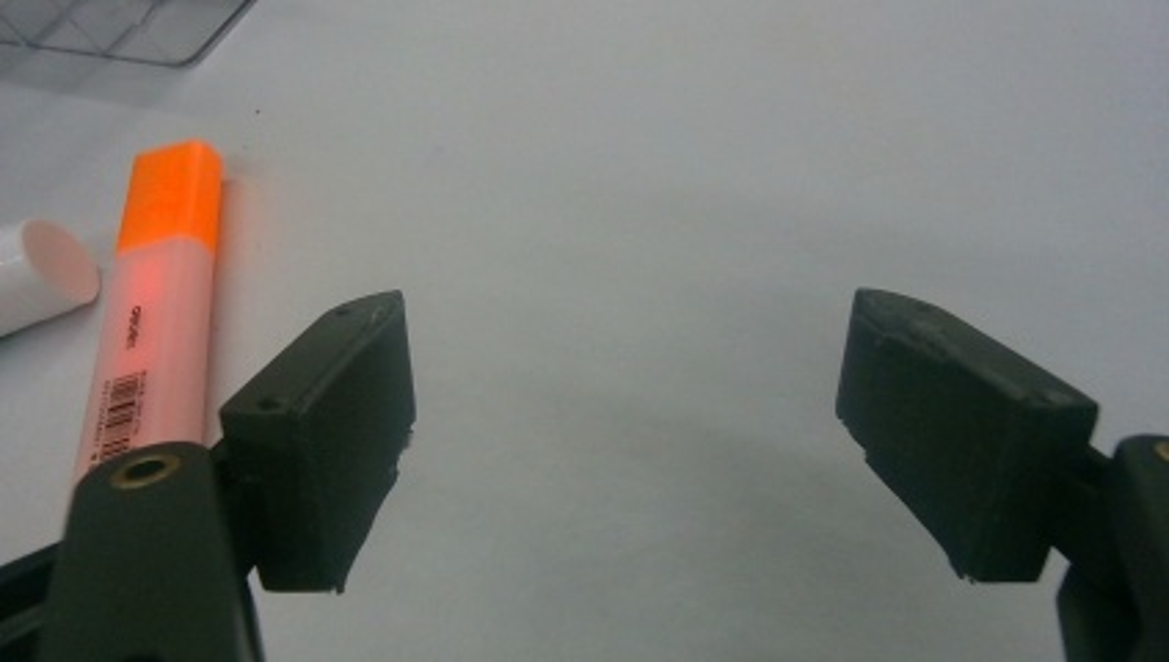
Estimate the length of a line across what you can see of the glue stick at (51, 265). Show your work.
Actual size ≈ 2.7 cm
Edge pixels: (51, 222), (51, 318)
Apparent size = 318 - 222 = 96 px
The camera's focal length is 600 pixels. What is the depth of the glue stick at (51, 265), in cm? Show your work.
Distance from the camera = focal length × actual size / apparent size = 600 × 2.7 / 96 = 16.9 cm
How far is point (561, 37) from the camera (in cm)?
21.0
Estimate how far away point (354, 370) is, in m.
0.079
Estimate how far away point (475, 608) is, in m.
0.121
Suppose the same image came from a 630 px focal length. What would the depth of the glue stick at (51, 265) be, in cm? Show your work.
Distance from the camera = focal length × actual size / apparent size = 630 × 2.7 / 96 = 17.7 cm
